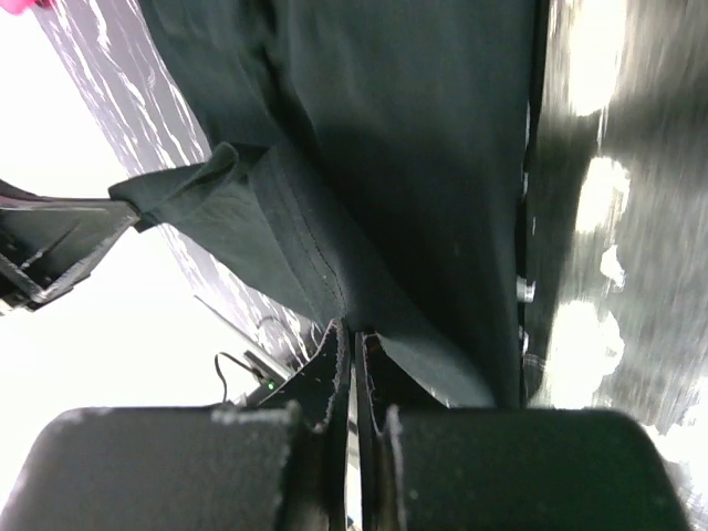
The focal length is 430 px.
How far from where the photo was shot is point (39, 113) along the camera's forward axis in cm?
59.2

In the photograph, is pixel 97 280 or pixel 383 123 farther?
pixel 97 280

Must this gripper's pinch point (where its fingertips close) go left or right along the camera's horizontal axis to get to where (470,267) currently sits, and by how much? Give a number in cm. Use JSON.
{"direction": "right", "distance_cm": 5.4}

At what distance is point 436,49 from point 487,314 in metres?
0.121

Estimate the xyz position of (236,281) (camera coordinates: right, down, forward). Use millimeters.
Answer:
(-153, 14, 542)

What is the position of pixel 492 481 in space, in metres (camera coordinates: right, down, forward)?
(0.009, 0.015, 0.030)

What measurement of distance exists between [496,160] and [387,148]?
0.178 feet

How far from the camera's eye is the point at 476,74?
0.484ft

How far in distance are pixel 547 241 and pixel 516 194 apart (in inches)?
0.93

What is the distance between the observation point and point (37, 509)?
2.9 cm

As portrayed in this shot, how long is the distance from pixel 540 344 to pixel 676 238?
86mm

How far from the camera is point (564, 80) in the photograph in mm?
133

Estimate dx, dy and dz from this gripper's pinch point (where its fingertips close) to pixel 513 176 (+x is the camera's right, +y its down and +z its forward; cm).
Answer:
(6.0, -5.5, 1.3)

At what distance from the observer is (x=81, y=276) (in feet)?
1.007

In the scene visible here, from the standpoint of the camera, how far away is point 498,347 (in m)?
0.219

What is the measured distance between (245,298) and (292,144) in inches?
13.58

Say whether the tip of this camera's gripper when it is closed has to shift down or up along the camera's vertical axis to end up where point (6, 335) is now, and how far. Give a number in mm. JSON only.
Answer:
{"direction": "down", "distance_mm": 80}

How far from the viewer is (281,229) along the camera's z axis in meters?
0.223

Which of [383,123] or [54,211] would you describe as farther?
[54,211]

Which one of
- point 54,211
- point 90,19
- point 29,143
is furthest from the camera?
point 29,143

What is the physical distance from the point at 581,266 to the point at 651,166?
4.8 centimetres

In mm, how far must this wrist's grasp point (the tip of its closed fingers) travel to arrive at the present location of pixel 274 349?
464

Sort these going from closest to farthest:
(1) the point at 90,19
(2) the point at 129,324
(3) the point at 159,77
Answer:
(3) the point at 159,77, (1) the point at 90,19, (2) the point at 129,324

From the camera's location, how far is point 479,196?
0.175m

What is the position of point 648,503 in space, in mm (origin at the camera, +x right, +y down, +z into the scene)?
(20, 16, 29)

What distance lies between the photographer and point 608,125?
5.18 inches

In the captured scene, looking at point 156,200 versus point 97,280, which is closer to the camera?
point 156,200
